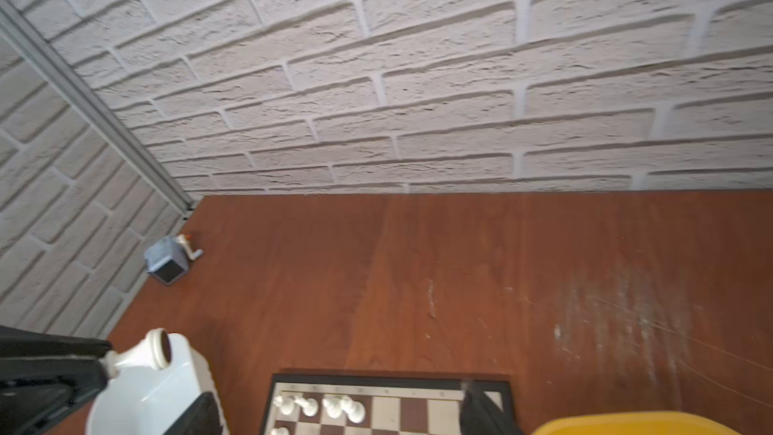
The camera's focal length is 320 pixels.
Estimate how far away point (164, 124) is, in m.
0.680
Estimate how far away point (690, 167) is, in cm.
39.4
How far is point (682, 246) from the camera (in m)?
0.369
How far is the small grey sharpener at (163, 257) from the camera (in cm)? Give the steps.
Actual size ~ 8.3 cm
Edges: (153, 244), (178, 277)
Apparent size = sqrt((178 - 153)**2 + (277 - 244)**2) = 41 px
Distance = focal length * actual size / apparent size = 320 * 8.3 / 41 = 64.8 cm
